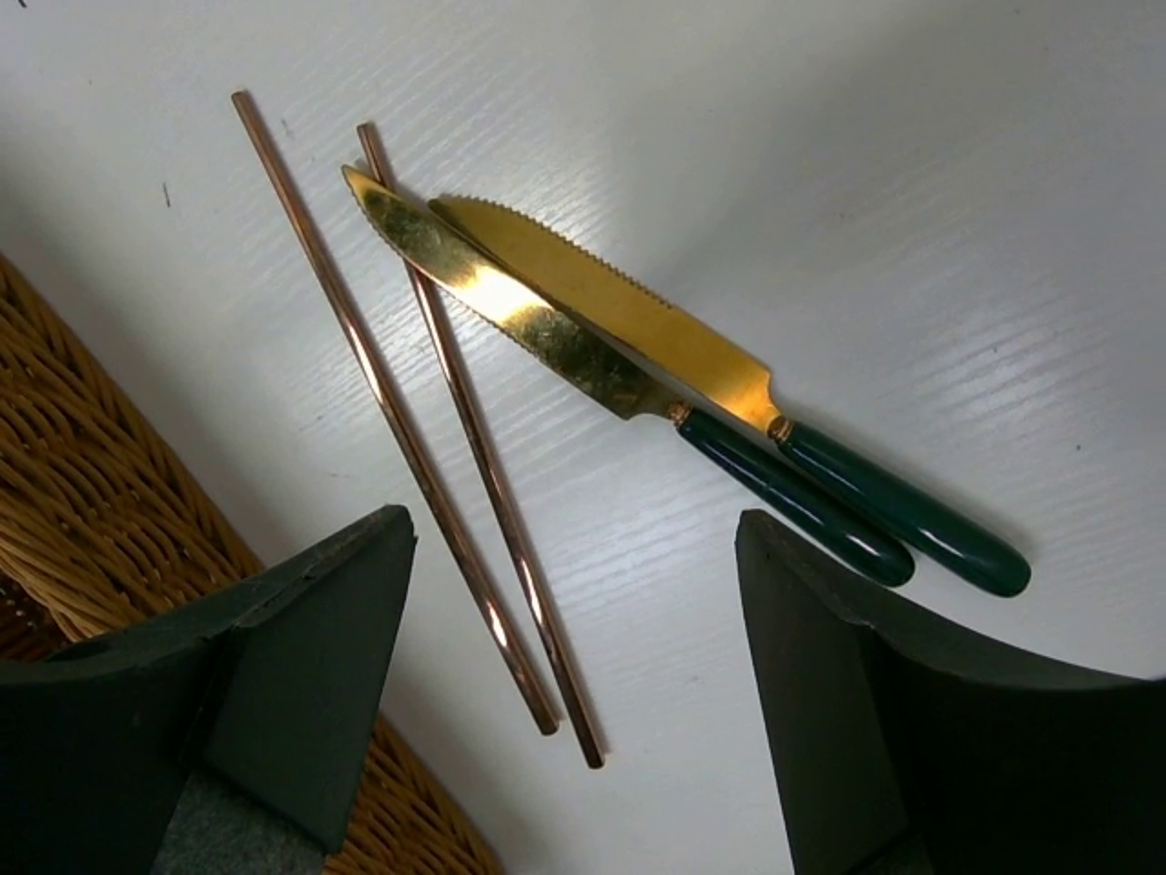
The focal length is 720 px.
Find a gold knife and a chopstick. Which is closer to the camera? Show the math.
Gold knife: at (593, 365), depth ≈ 20.2 cm
Chopstick: at (483, 591), depth ≈ 24.4 cm
Comparison: 20.2 < 24.4
Closer to the camera: gold knife
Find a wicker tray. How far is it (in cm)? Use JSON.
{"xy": [115, 538], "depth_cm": 21.8}
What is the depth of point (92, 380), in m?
0.23
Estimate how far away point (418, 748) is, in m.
0.29
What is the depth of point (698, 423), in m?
0.20
